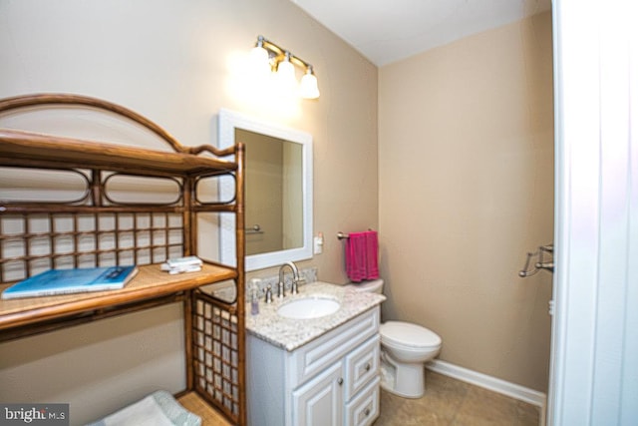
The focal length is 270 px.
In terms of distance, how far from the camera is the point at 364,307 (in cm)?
143

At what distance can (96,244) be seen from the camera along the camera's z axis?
0.96m

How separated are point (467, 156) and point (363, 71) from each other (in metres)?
1.10

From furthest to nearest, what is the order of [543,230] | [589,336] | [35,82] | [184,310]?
[543,230], [184,310], [35,82], [589,336]

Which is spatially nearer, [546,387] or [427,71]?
[546,387]

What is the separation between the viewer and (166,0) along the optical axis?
3.69 feet

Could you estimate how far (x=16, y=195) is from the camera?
0.83 metres

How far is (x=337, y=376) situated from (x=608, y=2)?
147 centimetres

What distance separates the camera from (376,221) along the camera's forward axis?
2500 mm

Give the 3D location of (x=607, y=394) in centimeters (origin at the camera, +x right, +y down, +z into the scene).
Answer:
(53, 33, 50)

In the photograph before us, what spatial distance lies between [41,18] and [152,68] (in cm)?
31

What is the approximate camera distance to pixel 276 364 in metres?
1.09

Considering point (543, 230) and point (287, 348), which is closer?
point (287, 348)

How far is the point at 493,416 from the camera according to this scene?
1.75m

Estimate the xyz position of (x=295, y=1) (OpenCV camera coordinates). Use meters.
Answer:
(-0.14, -1.31, 1.68)

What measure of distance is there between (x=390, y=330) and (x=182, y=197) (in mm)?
1715

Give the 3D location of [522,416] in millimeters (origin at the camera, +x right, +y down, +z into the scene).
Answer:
(1308, 1305, 1746)

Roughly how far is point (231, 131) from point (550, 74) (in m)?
2.00

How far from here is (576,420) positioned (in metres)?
0.53

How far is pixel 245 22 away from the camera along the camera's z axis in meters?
1.42

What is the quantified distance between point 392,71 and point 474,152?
1.02 metres

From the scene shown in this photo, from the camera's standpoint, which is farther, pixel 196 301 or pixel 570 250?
pixel 196 301

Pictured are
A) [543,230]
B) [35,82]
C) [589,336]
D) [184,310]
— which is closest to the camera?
[589,336]
